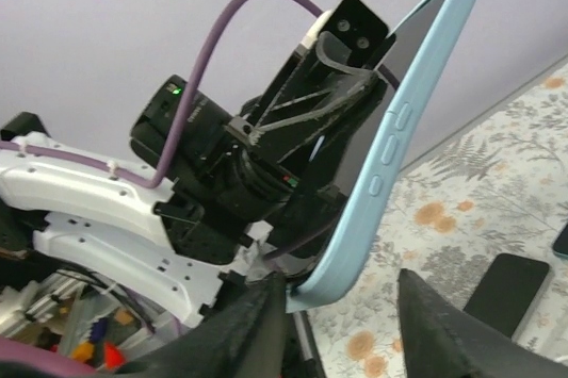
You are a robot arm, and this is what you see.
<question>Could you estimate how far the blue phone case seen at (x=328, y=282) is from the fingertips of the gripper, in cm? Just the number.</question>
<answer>1.2</answer>
